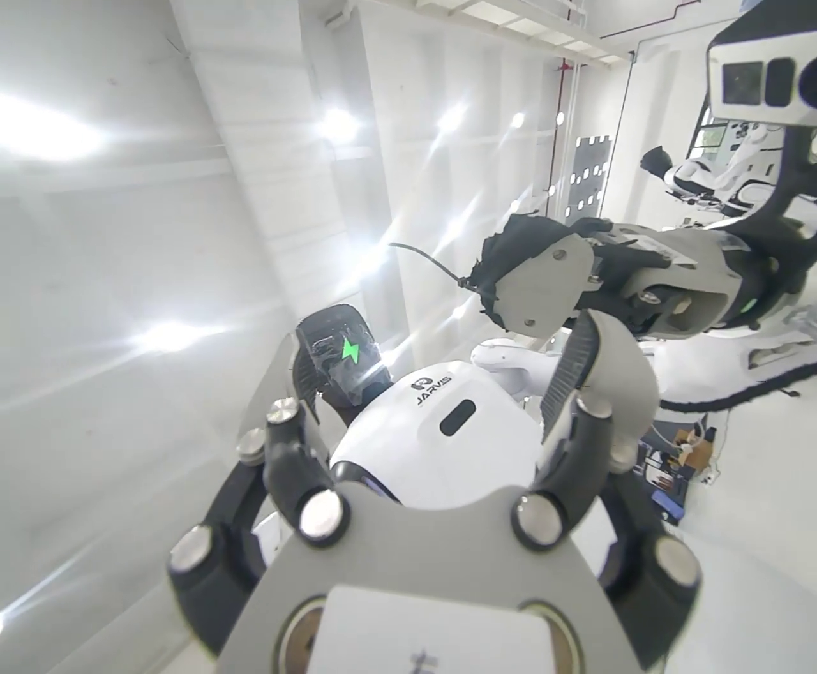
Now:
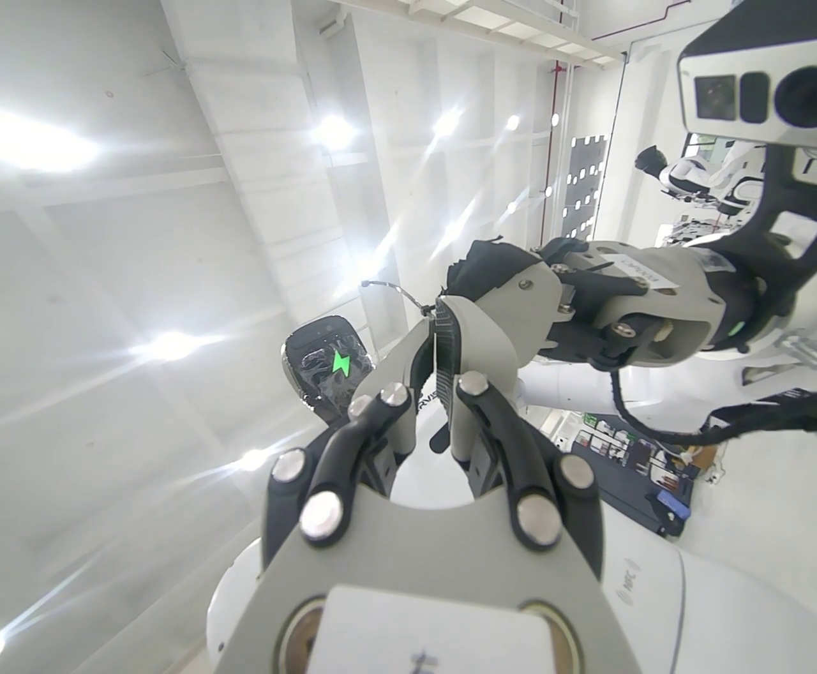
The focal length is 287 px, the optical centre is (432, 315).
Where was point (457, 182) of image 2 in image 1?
[460, 179]
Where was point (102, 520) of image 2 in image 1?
[100, 508]
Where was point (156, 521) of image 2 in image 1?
[154, 510]
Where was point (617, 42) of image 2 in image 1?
[625, 41]
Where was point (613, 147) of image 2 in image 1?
[617, 147]
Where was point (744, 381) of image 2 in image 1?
[750, 365]
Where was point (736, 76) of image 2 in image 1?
[764, 63]
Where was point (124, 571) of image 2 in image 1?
[121, 559]
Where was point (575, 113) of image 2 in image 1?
[580, 113]
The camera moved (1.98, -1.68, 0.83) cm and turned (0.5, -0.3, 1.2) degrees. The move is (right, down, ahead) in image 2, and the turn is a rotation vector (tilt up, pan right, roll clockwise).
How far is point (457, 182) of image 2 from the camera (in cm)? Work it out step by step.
In image 1: (460, 179)
Lens distortion: small
Without the rotation = (460, 179) rotated by (-0.5, 0.3, -1.2) degrees = (459, 181)
Disparity in x = 459 − 457 = 2 px, too small to triangulate
Estimated depth ≈ 389.6 cm
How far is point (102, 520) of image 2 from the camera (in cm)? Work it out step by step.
In image 1: (100, 508)
Lens distortion: small
Without the rotation = (100, 508) rotated by (-0.5, 0.3, -1.2) degrees = (106, 517)
Disparity in x = 106 − 102 = 4 px, too small to triangulate
Estimated depth ≈ 213.6 cm
